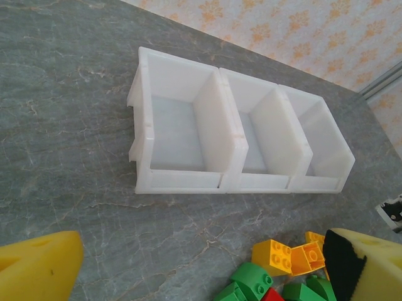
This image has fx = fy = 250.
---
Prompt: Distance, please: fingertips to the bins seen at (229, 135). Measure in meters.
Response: 0.229 m

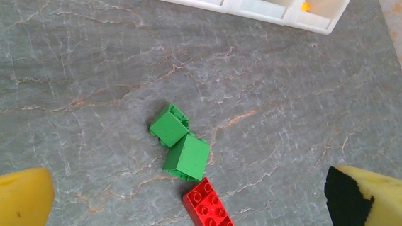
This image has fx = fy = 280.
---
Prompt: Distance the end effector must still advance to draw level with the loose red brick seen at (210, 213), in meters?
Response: 0.131 m

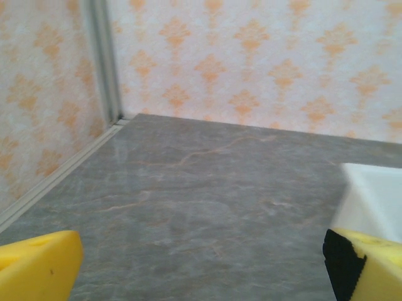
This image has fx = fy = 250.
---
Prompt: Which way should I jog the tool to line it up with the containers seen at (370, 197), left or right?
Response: right

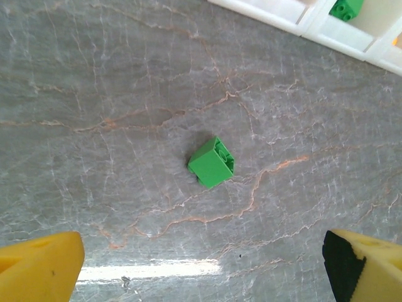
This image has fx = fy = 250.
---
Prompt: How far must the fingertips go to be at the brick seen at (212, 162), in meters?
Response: 0.129 m

